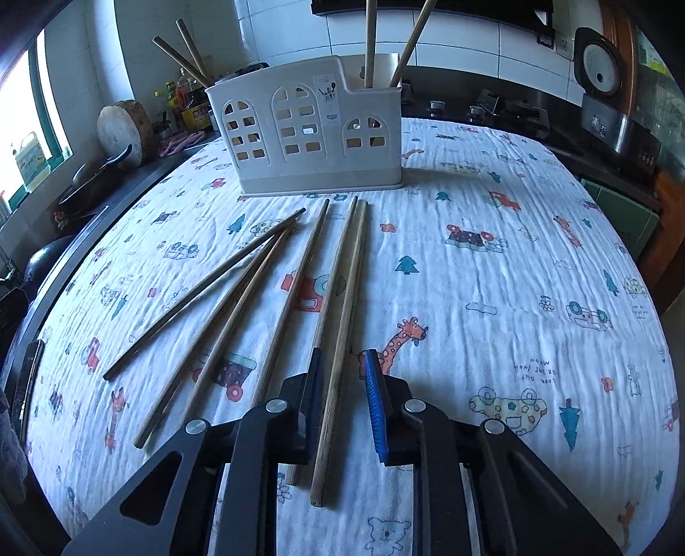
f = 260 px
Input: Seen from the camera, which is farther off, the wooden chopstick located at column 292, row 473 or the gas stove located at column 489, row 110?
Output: gas stove
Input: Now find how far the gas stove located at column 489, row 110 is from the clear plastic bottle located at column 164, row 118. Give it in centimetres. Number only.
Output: 109.6
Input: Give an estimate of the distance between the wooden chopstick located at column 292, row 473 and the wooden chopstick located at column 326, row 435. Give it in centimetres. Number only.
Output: 2.7
